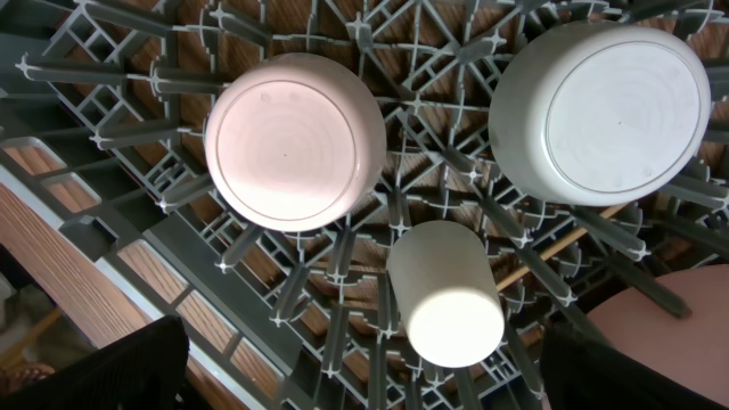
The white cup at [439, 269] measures 0.061 m across.
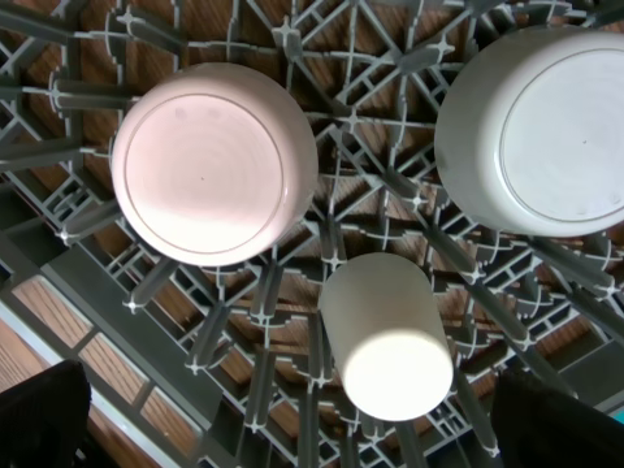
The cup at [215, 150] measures 0.108 m across.
